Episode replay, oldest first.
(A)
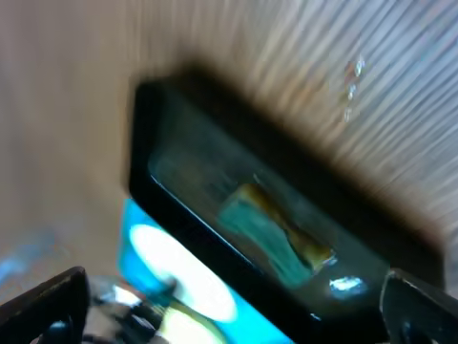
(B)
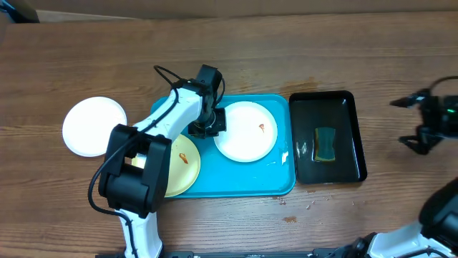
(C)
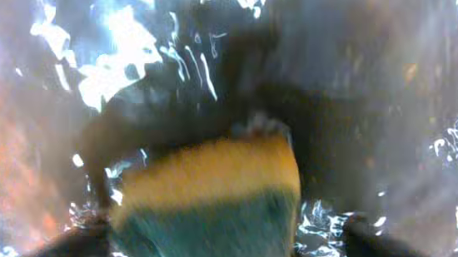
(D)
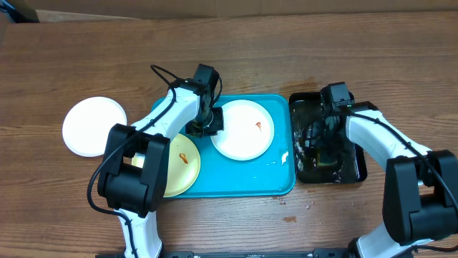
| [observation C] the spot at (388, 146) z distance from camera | 88 millimetres. |
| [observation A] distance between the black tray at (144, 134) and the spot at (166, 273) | 325 millimetres. |
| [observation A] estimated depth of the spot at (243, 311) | 436 millimetres. |
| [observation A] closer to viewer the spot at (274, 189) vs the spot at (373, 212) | The spot at (373, 212). |
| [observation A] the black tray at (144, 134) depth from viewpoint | 290 millimetres. |
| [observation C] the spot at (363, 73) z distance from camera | 81 millimetres. |
